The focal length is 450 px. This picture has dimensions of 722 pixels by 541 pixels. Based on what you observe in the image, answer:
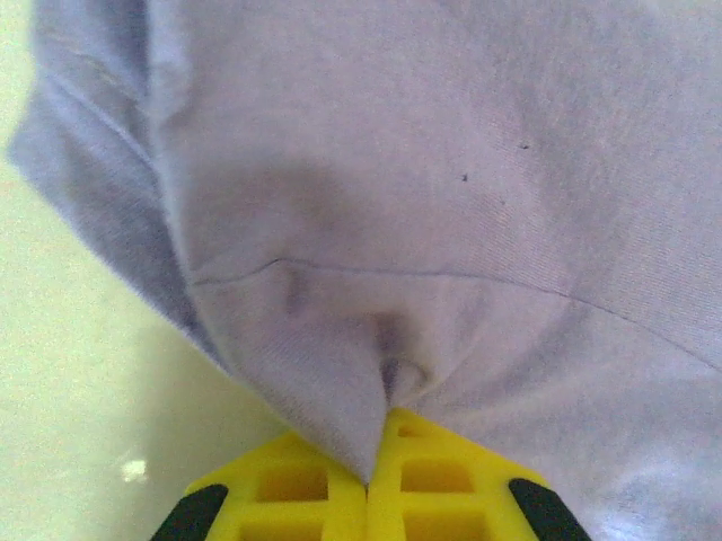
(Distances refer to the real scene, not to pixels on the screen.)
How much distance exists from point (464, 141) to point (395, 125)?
1.4 centimetres

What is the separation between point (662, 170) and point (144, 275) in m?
0.11

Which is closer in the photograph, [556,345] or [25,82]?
[25,82]

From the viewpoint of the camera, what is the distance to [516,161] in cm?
9.0

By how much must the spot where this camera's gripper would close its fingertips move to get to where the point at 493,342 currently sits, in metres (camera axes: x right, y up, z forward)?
(0.027, 0.019, 0.003)

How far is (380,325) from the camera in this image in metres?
0.09

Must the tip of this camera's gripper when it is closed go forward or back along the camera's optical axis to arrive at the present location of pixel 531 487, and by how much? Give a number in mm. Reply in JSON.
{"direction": "back", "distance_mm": 31}

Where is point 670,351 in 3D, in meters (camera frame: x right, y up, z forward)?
(0.074, -0.020, 0.106)

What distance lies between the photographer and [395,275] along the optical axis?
3.40 inches

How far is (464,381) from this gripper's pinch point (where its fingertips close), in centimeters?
2.4

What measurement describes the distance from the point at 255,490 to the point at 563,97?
92 millimetres

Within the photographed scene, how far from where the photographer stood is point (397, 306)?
0.09m

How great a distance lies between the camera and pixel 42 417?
89 mm

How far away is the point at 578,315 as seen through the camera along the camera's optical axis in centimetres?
9.9

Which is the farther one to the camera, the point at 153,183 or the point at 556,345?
the point at 556,345

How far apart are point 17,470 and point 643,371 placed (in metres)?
0.14

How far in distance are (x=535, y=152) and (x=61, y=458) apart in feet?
0.38

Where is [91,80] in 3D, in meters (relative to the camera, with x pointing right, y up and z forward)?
(-0.046, 0.032, 0.075)

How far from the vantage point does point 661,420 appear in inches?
4.44

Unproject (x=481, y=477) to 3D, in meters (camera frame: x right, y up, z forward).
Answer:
(0.018, -0.031, 0.065)

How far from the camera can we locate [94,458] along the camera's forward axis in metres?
0.09

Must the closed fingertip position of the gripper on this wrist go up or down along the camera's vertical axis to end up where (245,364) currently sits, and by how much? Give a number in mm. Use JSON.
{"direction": "up", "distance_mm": 18}

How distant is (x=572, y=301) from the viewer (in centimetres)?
9.8

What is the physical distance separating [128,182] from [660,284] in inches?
4.48
